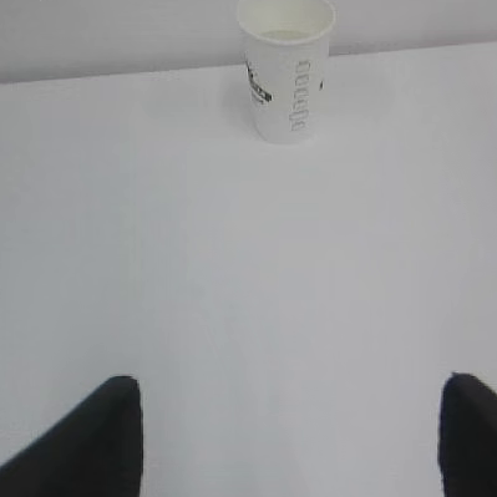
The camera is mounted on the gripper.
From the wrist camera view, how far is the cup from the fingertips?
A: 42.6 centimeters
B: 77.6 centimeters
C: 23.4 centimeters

A

